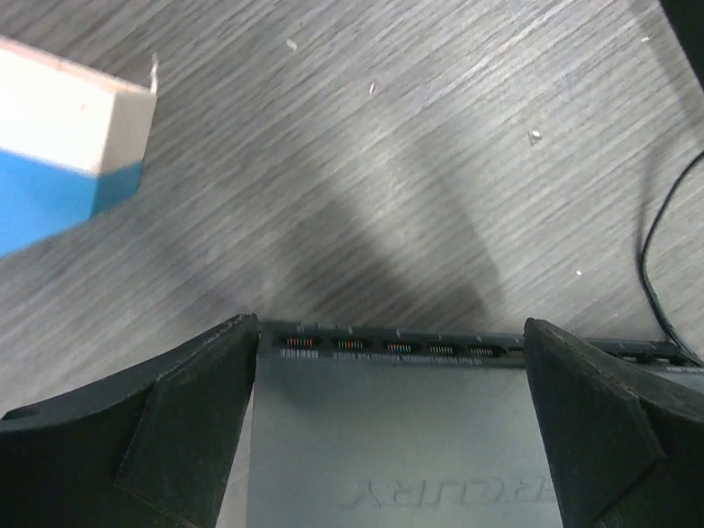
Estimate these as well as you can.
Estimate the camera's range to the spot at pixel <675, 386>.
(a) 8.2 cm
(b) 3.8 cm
a

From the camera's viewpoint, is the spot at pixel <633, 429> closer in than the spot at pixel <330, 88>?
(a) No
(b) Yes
b

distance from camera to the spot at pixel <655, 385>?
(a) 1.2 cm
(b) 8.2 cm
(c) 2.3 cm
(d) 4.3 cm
b

